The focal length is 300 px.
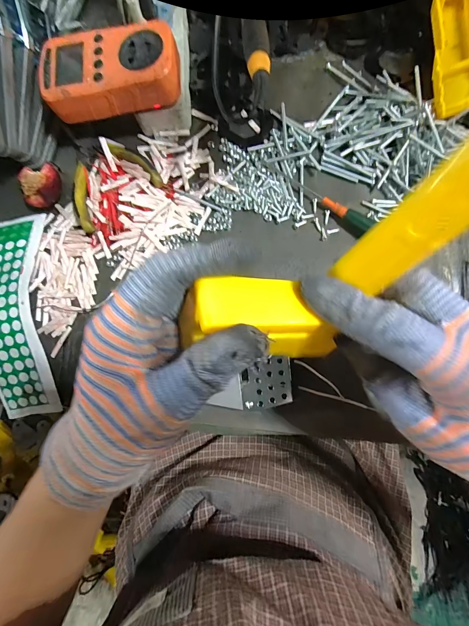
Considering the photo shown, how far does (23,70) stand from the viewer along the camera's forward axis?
0.923 ft

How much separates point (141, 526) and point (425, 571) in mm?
1074

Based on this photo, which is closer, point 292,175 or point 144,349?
point 144,349

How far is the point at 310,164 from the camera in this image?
306mm

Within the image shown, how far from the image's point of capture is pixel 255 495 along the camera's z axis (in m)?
0.299

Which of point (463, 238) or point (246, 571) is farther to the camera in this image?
point (463, 238)

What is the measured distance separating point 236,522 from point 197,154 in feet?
1.233

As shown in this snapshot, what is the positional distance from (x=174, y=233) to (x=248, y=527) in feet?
0.972

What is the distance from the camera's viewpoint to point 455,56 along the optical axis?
28.3cm

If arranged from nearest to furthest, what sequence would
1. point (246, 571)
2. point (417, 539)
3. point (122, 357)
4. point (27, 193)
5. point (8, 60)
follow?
1. point (122, 357)
2. point (246, 571)
3. point (8, 60)
4. point (27, 193)
5. point (417, 539)

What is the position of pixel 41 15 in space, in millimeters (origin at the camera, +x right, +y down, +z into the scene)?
(-191, -293, 291)

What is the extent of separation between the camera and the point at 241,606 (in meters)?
0.174

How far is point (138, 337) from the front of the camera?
0.423 ft

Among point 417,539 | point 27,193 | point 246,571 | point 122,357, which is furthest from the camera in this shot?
point 417,539

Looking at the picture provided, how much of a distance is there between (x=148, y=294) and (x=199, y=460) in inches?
12.71

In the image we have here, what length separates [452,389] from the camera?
12.4cm

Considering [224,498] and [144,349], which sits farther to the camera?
[224,498]

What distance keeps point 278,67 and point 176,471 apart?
493 millimetres

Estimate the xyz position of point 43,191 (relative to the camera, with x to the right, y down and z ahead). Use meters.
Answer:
(-0.201, -0.128, 0.311)

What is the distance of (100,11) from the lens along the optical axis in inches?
14.46

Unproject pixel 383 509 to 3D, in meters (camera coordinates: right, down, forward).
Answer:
(0.186, 0.245, 0.368)

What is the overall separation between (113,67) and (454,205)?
30.9 cm

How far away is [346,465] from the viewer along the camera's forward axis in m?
0.387
